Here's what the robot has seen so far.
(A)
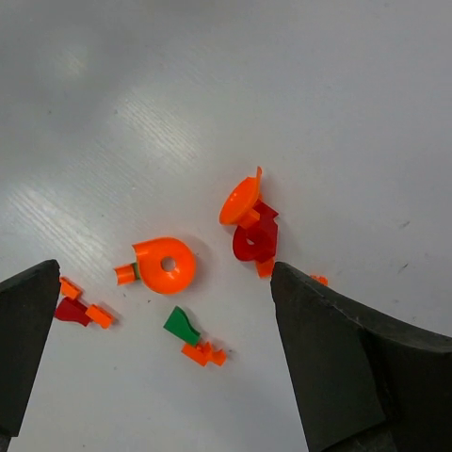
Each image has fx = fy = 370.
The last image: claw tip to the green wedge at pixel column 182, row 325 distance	7.1 inches
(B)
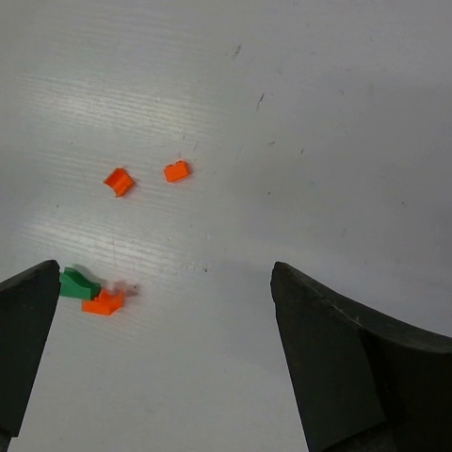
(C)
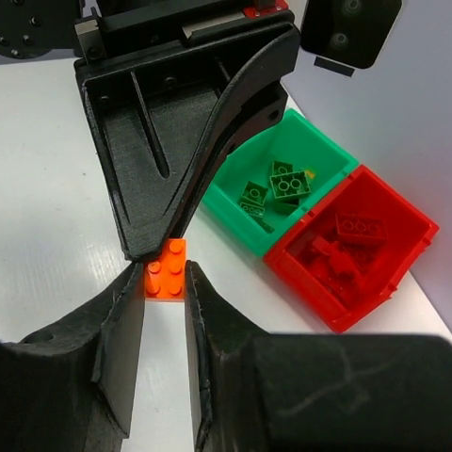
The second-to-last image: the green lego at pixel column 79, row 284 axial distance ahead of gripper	2.6 inches
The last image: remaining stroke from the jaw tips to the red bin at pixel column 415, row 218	8.4 inches
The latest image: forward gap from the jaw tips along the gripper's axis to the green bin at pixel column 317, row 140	12.6 inches
